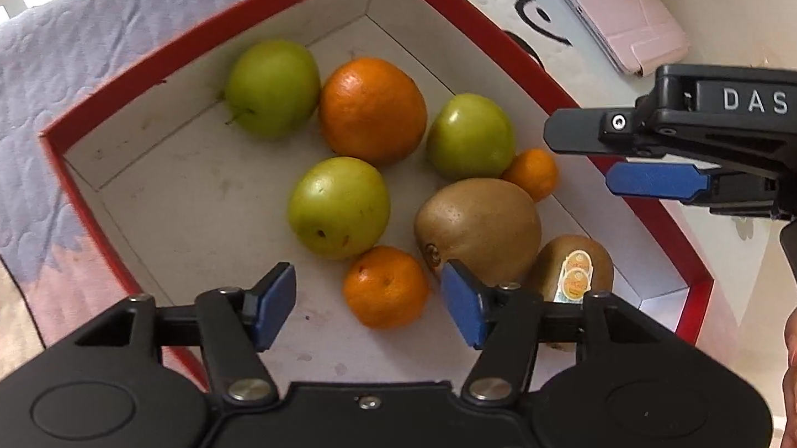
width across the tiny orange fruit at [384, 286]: 0.04 metres.
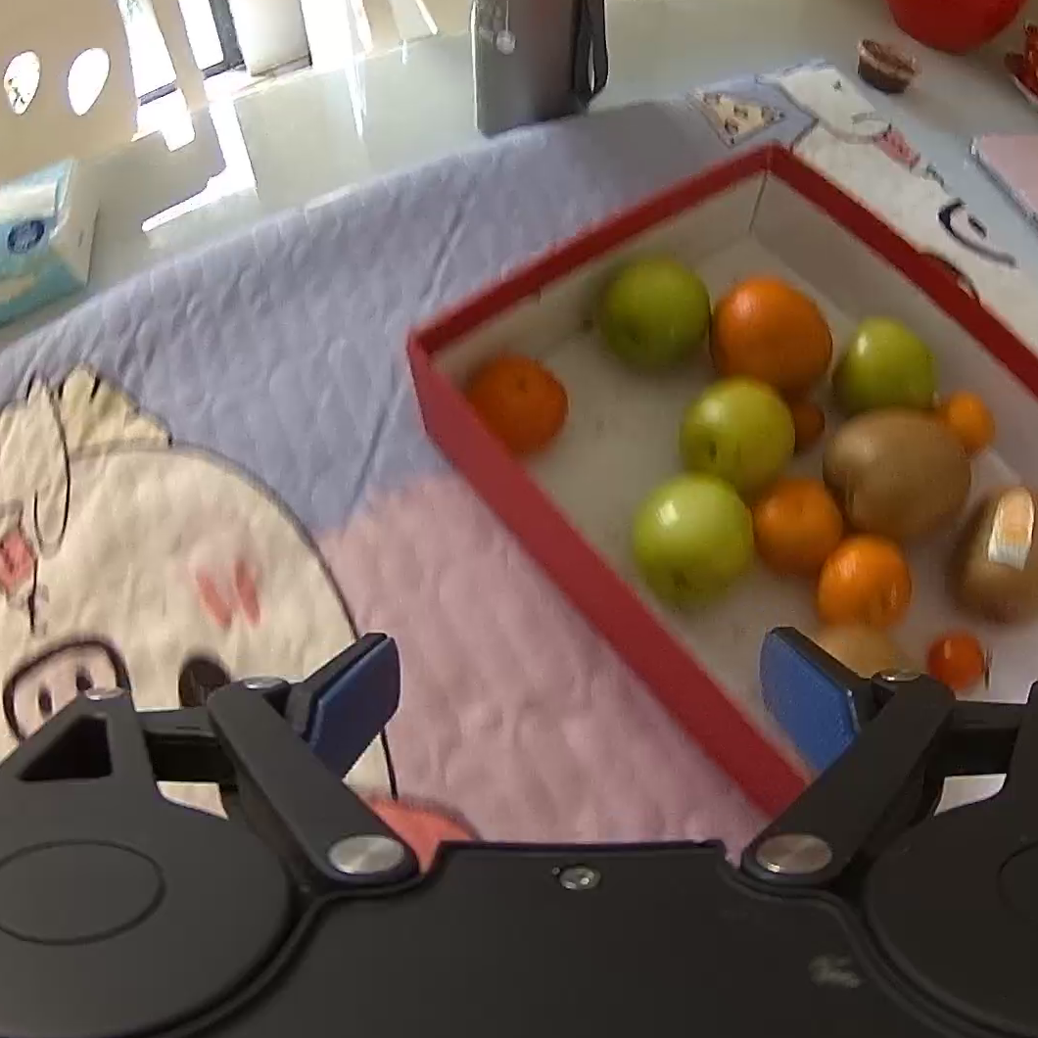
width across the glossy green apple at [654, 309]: 0.05 metres.
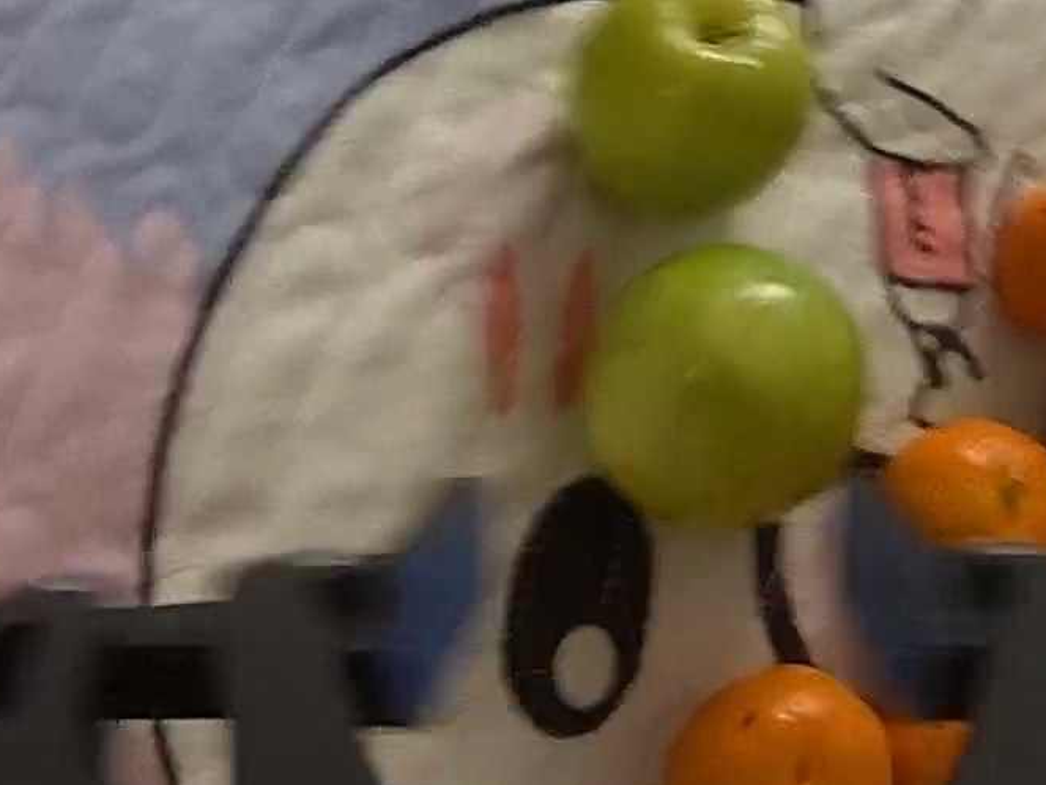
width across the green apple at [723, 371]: 0.04 metres.
